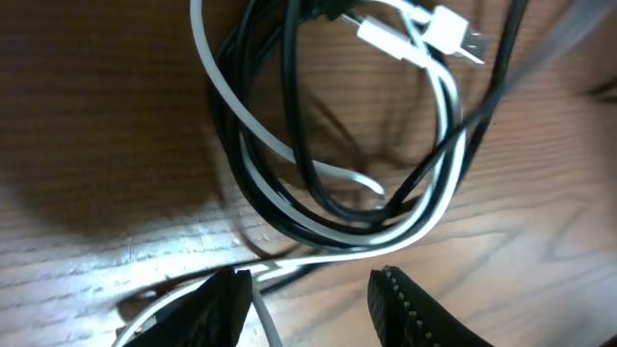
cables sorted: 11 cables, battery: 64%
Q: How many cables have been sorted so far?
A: 11 cables have been sorted.
Q: fingertips to the coil at pixel (x=348, y=145) under 0.04 metres? Return a boolean.
A: False
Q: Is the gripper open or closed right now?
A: The gripper is open.
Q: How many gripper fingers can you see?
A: There are two gripper fingers in view.
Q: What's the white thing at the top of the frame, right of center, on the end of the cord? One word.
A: Connector
Q: What is the forward (approach-axis) distance from the jaw tips to the white plug at pixel (x=448, y=30), in m?
A: About 0.07 metres.
